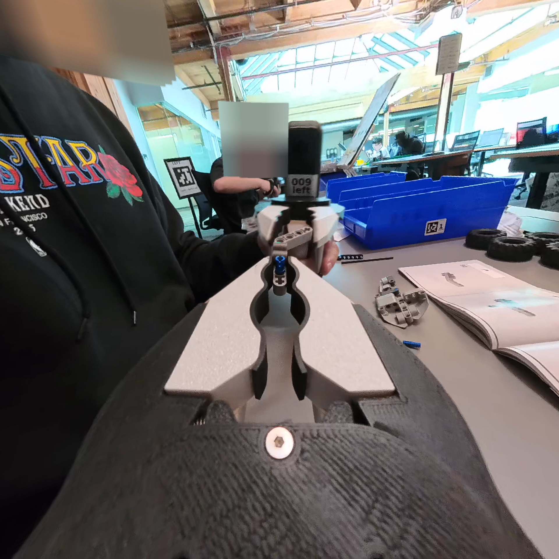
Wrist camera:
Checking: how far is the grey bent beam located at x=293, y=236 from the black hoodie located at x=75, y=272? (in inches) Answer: 7.3 inches
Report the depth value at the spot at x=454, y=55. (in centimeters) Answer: 257.9 centimeters
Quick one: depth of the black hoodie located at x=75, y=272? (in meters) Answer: 0.196 meters
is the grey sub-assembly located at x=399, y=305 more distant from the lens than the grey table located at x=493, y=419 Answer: Yep
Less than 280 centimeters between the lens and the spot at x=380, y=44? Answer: Nope
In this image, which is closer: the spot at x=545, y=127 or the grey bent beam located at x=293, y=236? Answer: The grey bent beam located at x=293, y=236
